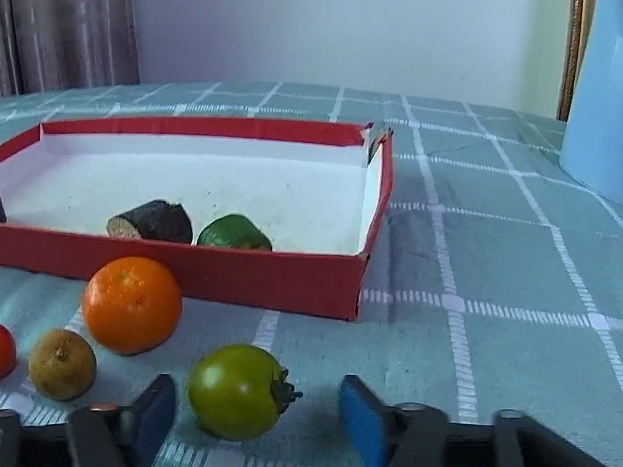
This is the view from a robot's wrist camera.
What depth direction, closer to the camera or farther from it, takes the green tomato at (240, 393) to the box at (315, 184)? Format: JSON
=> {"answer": "farther"}
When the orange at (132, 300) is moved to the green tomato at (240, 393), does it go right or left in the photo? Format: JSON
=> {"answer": "right"}
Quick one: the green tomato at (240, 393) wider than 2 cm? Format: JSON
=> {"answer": true}
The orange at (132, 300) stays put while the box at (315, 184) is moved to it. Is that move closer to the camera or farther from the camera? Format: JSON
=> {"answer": "closer"}
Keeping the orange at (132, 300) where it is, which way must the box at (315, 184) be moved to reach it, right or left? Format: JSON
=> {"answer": "left"}
